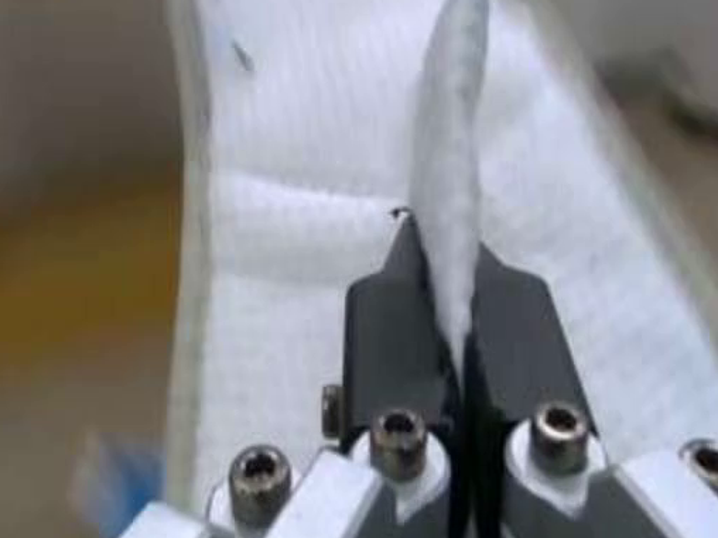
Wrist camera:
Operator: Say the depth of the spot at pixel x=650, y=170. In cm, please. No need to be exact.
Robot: About 137 cm
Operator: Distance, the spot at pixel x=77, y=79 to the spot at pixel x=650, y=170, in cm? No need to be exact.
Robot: About 111 cm
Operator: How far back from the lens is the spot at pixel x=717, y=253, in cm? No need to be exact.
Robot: About 106 cm
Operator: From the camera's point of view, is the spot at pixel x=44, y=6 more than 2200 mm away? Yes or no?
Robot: No
